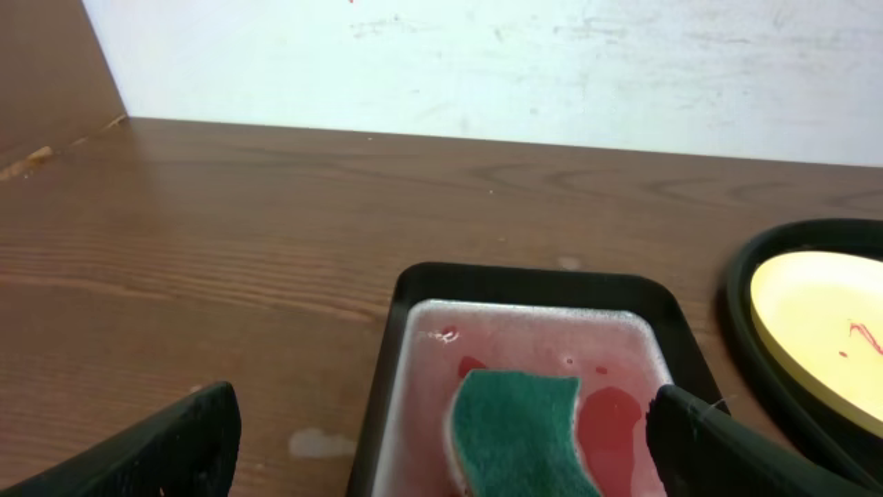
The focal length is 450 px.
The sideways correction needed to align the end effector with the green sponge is 38 millimetres right.
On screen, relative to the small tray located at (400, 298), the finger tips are lower.
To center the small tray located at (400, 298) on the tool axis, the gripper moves 31 millimetres left and 100 millimetres down.
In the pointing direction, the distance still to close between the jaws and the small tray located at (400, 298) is 200 millimetres.
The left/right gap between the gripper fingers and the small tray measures 31 millimetres left.
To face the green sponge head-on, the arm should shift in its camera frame down.
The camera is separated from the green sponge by 232 millimetres.
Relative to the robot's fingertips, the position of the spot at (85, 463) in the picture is lower.
